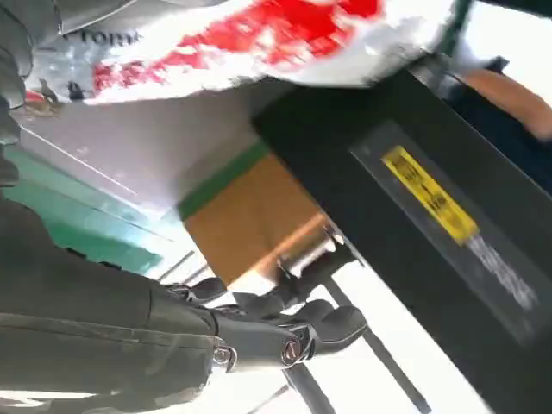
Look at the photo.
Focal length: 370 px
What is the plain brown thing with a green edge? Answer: it looks like a cardboard box
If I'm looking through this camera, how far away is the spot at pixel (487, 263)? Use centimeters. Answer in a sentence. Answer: The spot at pixel (487, 263) is at a depth of 29.3 cm.
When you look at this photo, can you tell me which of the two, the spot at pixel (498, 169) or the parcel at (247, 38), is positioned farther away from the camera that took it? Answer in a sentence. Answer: Comparing the parcel at (247, 38) and the spot at pixel (498, 169), the more distant object is the spot at pixel (498, 169).
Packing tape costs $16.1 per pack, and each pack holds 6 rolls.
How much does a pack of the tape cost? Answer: $16.1
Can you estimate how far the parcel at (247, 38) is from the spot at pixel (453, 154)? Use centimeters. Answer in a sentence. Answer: The segment joining the spot at pixel (453, 154) and the parcel at (247, 38) has a length of 22.9 cm.
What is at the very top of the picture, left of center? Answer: a clear plastic package with red contents
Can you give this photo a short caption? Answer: Robot hand among packages
